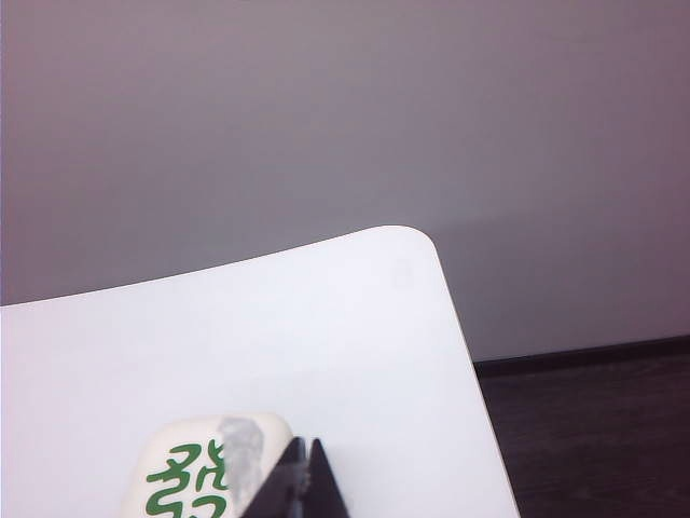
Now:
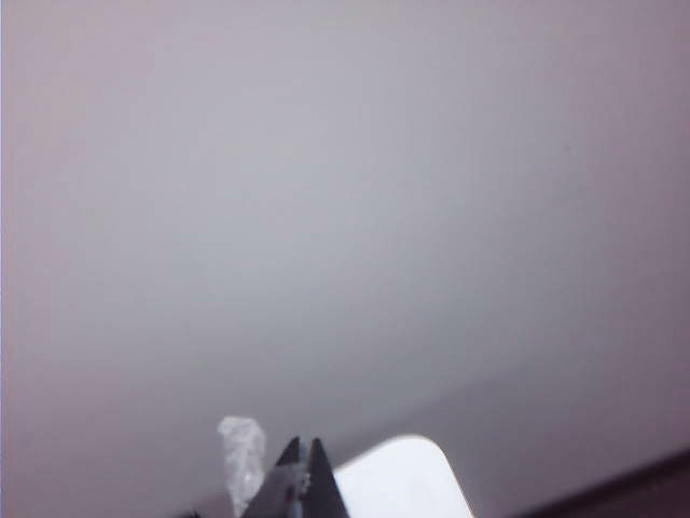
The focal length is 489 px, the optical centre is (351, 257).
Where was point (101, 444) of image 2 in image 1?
[60, 182]
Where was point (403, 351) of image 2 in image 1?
[401, 158]
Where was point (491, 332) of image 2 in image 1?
[499, 160]
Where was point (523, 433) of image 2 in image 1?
[496, 276]
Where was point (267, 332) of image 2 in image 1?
[256, 97]
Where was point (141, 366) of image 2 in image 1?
[109, 101]
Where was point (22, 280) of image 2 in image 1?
out of view
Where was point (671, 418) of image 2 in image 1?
[643, 296]
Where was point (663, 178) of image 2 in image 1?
out of view
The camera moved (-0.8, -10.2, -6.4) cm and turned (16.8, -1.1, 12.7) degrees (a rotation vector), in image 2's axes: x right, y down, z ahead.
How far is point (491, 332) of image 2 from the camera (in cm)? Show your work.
In image 1: (499, 160)
Lens distortion: small
With the camera's turn undone = (499, 160) rotated by (-16.8, 1.1, -12.7) degrees = (497, 273)
Parallax in y = 273 - 332 = -59 px
Pixels from centre = 273 - 257 = 16 px
Depth = (focal length * move down - pixels from centre * move ahead) / parallax = (489 * (-10.2) - 16 * (-6.4)) / (-59) = (-4987.8 - (-102.4)) / (-59) = -4885.4 / (-59) = 82.8 cm
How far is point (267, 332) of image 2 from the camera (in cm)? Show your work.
In image 1: (256, 97)
Lens distortion: small
With the camera's turn undone = (256, 97) rotated by (-16.8, 1.1, -12.7) degrees = (254, 267)
Parallax in y = 267 - 332 = -65 px
Pixels from centre = 267 - 257 = 10 px
Depth = (focal length * move down - pixels from centre * move ahead) / parallax = (489 * (-10.2) - 10 * (-6.4)) / (-65) = (-4987.8 - (-64)) / (-65) = -4923.8 / (-65) = 75.8 cm
